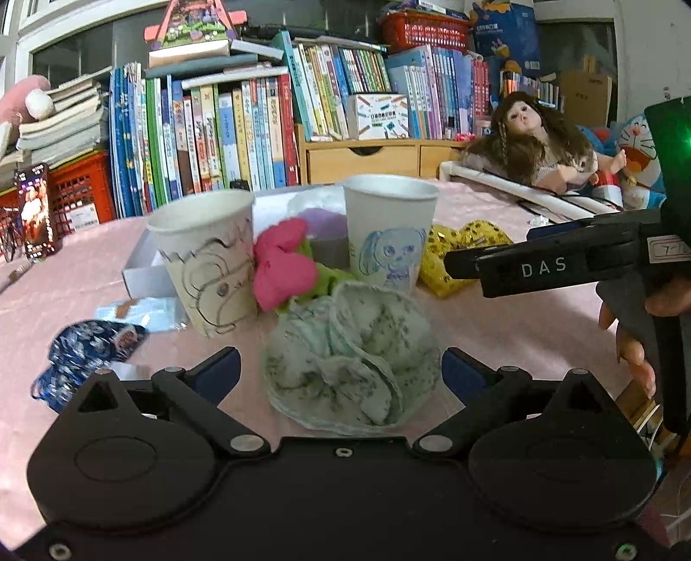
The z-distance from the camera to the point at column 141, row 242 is 29.2 cm.
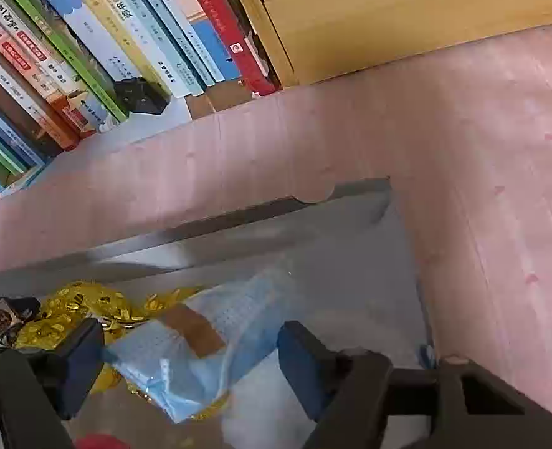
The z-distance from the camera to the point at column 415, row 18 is 25.5 cm.
